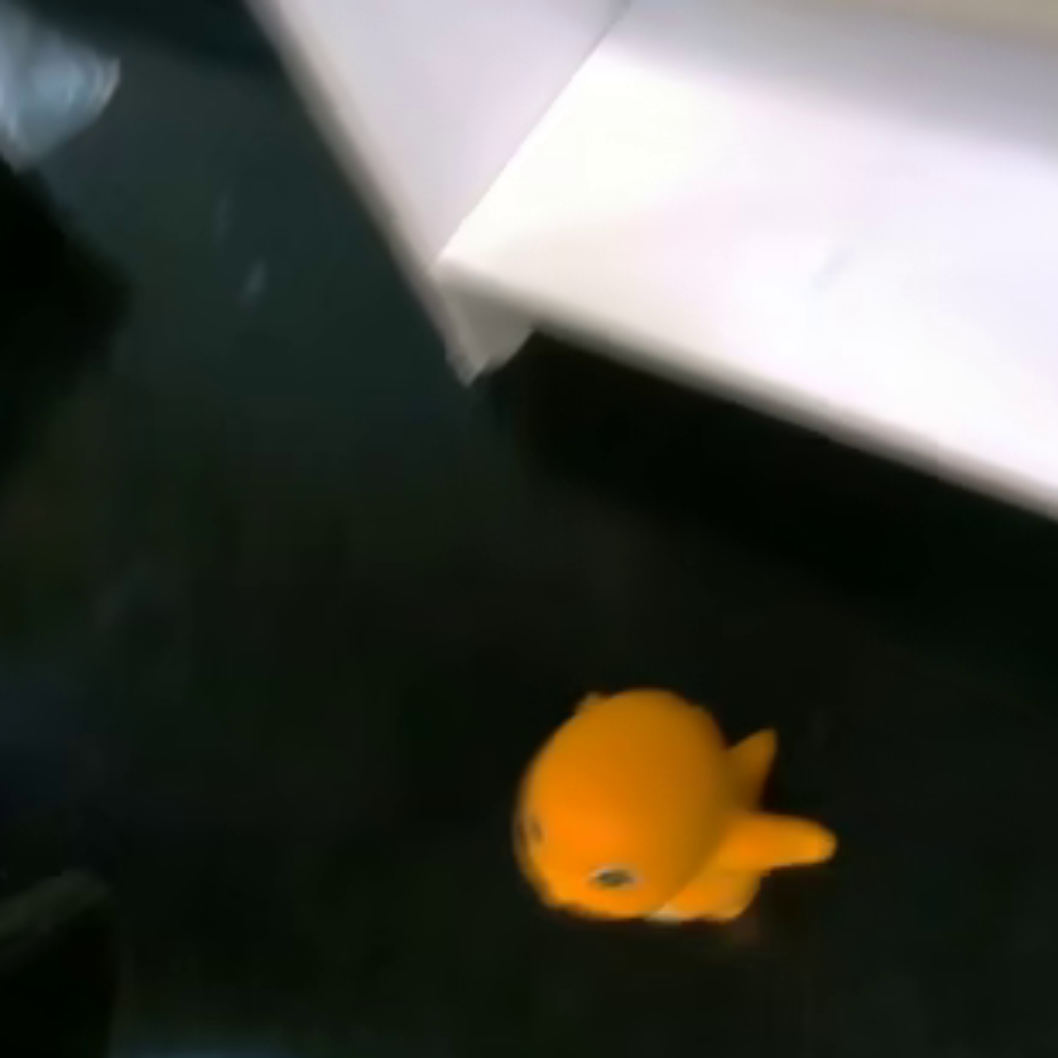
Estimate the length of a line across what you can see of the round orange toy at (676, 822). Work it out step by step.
Real span: about 7.2 cm
Endpoints: (676, 696), (676, 919)
Span in pixels = 919 - 696 = 223 px
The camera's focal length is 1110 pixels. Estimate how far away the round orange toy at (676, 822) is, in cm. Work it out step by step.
Depth = focal length * real span / span in pixels = 1110 * 7.2 / 223 = 35.8 cm
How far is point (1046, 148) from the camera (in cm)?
41.7
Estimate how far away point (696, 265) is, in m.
0.436
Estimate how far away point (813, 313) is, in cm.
41.4
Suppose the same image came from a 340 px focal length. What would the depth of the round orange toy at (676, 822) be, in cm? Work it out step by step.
Depth = focal length * real span / span in pixels = 340 * 7.2 / 223 = 11.0 cm
